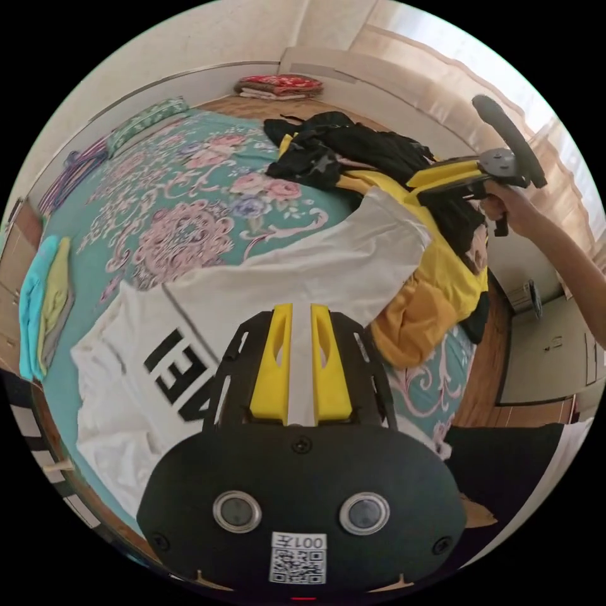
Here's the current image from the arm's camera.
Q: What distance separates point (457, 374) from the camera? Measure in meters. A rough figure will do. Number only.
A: 0.31
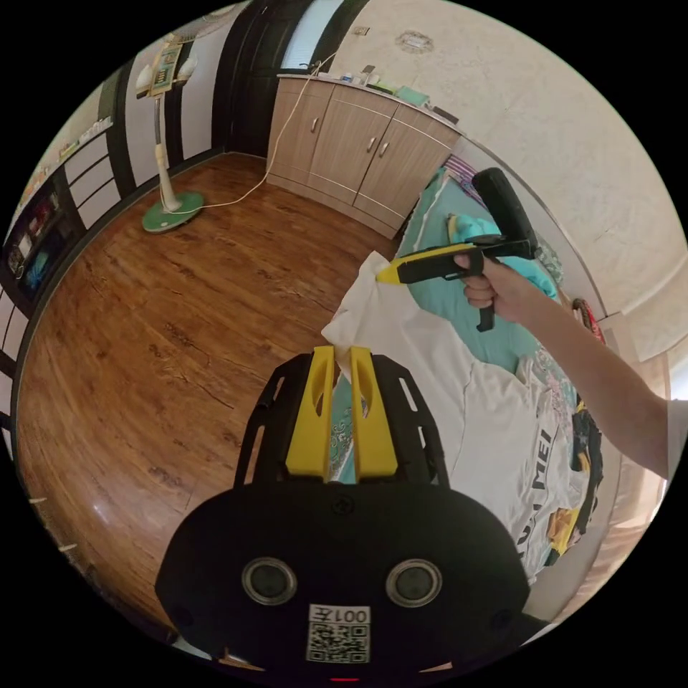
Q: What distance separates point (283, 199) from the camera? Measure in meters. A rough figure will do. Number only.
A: 1.29
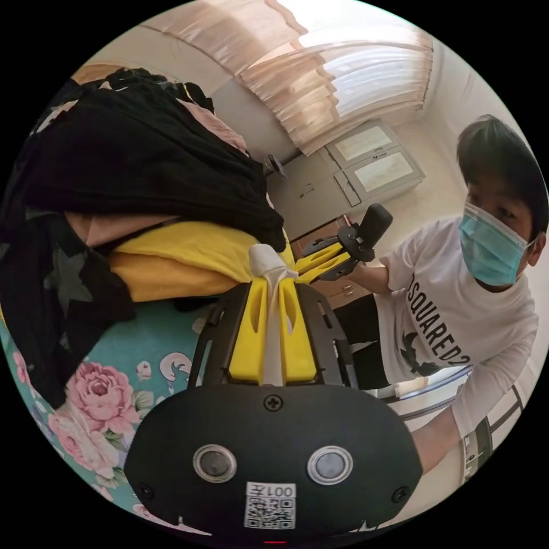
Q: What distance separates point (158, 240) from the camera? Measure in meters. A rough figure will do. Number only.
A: 0.17
